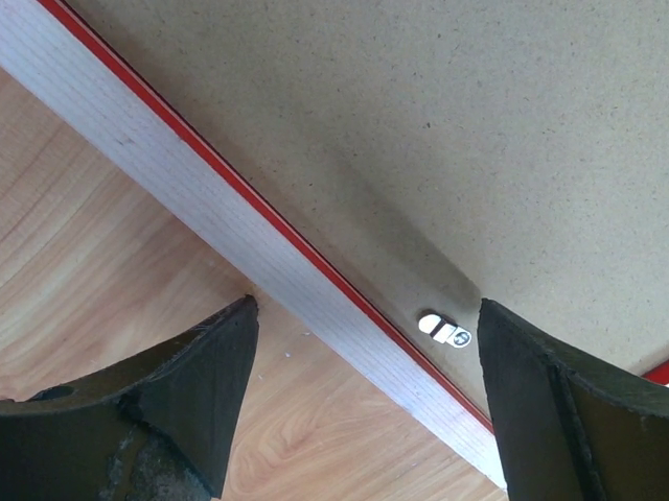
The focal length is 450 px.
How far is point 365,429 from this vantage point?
0.19 m

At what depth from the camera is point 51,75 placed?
97 millimetres

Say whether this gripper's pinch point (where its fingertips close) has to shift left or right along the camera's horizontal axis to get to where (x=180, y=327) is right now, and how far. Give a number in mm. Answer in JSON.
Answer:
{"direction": "left", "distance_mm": 62}

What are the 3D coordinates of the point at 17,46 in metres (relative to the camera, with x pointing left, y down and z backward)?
(0.063, -0.041, -0.095)

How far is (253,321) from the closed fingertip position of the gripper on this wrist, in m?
0.04

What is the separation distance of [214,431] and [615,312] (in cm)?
14.6

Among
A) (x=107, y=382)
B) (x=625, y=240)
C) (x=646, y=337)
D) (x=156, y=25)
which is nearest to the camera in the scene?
(x=107, y=382)

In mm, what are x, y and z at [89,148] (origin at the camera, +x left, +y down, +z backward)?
(65, -27, -125)

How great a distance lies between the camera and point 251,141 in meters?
0.12

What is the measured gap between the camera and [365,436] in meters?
0.19

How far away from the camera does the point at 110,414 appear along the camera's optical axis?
6.7 centimetres

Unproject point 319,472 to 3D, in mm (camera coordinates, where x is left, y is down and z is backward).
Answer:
(7, 100, -202)

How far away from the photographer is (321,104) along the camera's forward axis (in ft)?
0.39

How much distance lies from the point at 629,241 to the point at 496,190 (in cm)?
5.6

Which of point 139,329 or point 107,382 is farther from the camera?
point 139,329

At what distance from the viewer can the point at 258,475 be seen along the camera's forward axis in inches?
7.81

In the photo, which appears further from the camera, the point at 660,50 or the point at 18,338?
the point at 18,338

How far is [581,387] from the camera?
7.5cm

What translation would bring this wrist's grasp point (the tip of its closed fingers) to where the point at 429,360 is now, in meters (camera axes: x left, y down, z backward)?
(-0.025, 0.022, -0.016)

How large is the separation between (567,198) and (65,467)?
0.14 m

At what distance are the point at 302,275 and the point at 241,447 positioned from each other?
0.10m

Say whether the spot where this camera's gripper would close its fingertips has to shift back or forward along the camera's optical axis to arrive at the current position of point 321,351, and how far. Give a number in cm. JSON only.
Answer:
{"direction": "forward", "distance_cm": 1.9}

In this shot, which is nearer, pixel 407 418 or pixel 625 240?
pixel 625 240

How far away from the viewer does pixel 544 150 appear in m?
0.13

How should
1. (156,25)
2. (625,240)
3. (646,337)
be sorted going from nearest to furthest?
(156,25) < (625,240) < (646,337)

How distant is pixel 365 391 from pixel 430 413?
0.03 m

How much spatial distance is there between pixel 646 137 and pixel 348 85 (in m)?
0.09
